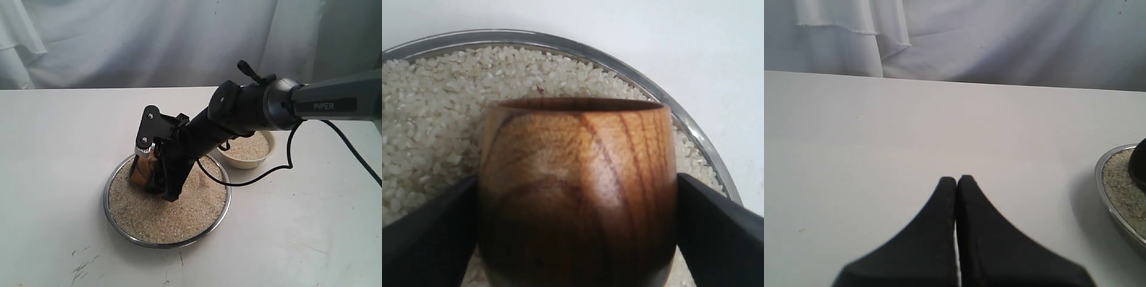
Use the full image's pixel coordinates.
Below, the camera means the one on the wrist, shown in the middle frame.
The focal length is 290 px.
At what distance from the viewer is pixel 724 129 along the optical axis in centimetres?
20.1

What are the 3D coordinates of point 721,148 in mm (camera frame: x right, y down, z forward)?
(99, 11, 197)

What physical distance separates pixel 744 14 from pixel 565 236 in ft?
0.782

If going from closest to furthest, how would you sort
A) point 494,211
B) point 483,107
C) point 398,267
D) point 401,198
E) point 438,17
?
point 398,267
point 494,211
point 401,198
point 483,107
point 438,17

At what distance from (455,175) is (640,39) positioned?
0.498 feet

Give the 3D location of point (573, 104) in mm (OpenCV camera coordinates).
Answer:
(0, -12, 130)

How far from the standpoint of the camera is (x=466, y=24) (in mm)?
185

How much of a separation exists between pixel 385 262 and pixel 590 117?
5.6 cm

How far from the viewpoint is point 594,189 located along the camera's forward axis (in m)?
0.077

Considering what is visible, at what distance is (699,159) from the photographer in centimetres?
15.6

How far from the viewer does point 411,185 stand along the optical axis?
0.119 metres

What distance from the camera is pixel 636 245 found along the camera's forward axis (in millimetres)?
83

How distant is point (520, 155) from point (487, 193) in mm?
20

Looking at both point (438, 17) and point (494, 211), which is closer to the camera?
point (494, 211)

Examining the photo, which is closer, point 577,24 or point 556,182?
point 556,182

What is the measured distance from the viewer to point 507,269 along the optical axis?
86 millimetres

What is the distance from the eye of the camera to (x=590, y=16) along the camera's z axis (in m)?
0.203

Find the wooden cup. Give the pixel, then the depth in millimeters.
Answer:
[579, 191], 77 millimeters
